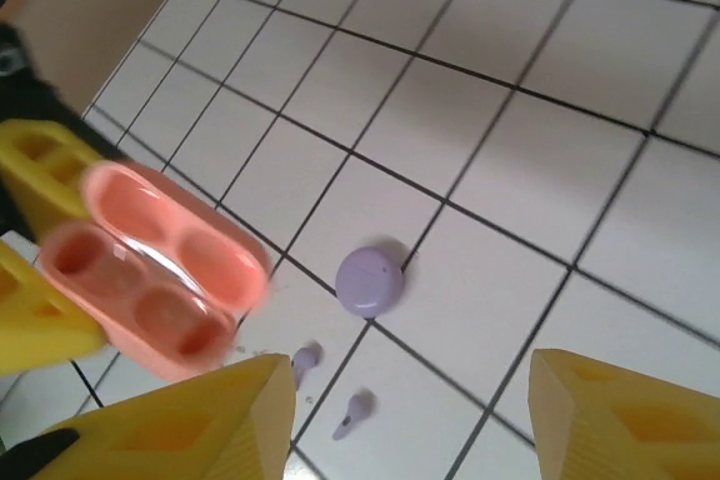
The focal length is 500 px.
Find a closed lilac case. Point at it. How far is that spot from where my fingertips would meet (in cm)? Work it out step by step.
Where the fingertips would meet: at (410, 377), depth ≈ 9.3 cm
Closed lilac case: at (370, 279), depth ≈ 33.8 cm
Forward = object depth - fingertip depth = 33.8 - 9.3 = 24.5 cm
Right of the fingertips ≈ -2.2 cm
Down from the fingertips ≈ 2.3 cm
Total distance = √(forward² + right² + down²) = √(24.5² + (-2.2)² + 2.3²) = 24.7 cm
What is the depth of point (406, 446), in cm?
30.6
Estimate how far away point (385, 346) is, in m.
0.336
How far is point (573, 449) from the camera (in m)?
0.071
